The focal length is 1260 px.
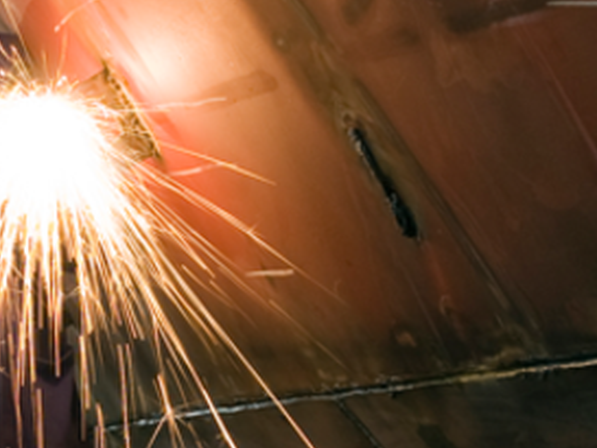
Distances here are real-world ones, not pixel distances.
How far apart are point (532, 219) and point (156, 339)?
1.19 meters

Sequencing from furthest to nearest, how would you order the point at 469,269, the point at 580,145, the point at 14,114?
the point at 14,114
the point at 469,269
the point at 580,145

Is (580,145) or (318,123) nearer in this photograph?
(580,145)

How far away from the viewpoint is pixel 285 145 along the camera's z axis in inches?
61.7

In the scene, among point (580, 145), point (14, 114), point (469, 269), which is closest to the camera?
point (580, 145)

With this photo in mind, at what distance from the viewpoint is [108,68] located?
72.6 inches

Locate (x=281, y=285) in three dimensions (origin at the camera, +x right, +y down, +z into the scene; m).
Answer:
(-0.03, 0.09, 1.78)

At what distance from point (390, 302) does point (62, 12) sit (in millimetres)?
681

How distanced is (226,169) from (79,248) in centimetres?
46

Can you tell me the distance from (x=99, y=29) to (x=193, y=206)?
0.96 feet

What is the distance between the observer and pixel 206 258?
6.31 feet

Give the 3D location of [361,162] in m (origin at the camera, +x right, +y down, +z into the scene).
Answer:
(0.07, -0.07, 1.48)

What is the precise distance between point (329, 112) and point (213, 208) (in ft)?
1.28

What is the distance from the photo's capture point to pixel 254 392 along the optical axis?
2.14 metres

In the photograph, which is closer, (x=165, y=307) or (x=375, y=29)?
(x=375, y=29)

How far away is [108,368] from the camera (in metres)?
2.65

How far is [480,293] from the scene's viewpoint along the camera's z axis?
1.46m

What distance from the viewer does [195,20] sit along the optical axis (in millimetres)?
1544

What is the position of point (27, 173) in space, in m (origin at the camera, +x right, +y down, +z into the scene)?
(-0.44, -0.08, 2.02)

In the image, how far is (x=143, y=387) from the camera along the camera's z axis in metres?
2.60

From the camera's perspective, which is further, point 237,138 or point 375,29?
point 237,138

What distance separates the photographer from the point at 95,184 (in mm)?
1956

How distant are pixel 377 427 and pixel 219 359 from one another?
1.36 ft
